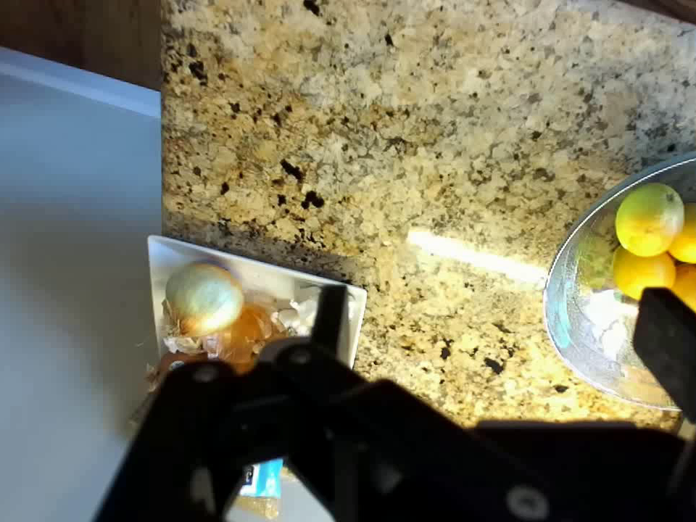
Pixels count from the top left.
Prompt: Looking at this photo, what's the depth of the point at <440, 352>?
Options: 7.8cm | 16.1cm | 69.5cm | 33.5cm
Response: 69.5cm

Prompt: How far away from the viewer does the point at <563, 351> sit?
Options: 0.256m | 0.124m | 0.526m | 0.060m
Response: 0.526m

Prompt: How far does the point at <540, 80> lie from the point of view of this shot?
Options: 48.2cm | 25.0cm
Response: 48.2cm

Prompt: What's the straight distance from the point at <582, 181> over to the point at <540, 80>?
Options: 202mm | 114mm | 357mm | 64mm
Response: 114mm

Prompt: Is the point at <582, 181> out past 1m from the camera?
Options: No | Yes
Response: No

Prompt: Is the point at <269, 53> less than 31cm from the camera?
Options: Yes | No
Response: No

